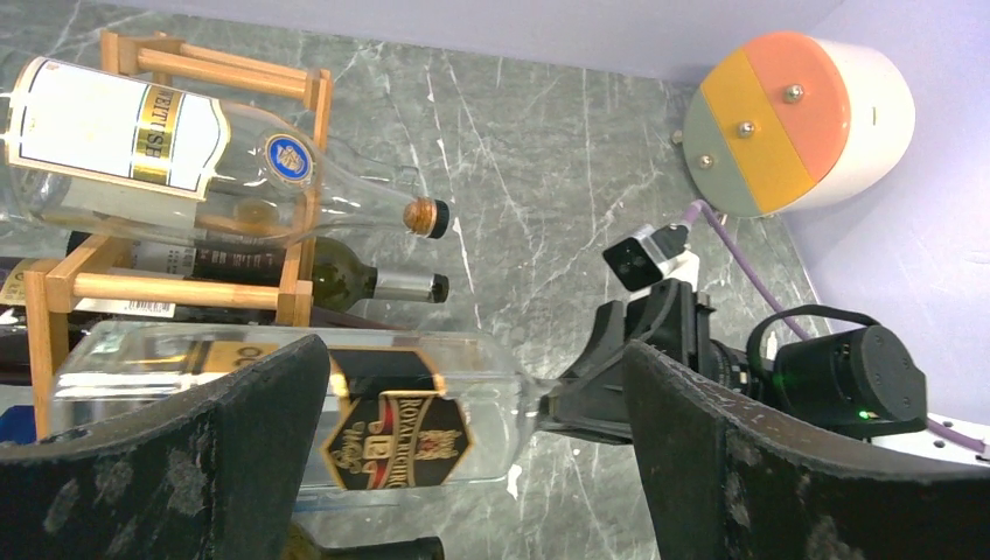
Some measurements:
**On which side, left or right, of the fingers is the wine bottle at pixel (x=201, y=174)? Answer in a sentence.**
I'm going with left.

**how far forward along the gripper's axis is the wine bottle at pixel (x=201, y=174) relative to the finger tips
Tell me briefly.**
Around 0.124 m to go.

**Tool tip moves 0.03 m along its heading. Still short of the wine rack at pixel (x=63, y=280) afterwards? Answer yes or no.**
Yes.

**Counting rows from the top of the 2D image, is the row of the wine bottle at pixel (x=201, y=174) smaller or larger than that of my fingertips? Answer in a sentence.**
The row number is smaller for the wine bottle at pixel (x=201, y=174).

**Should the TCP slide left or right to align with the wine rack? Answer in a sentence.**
It's left for the wine rack.

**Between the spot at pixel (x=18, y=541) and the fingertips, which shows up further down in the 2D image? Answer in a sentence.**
The spot at pixel (x=18, y=541) is further down in the 2D image.

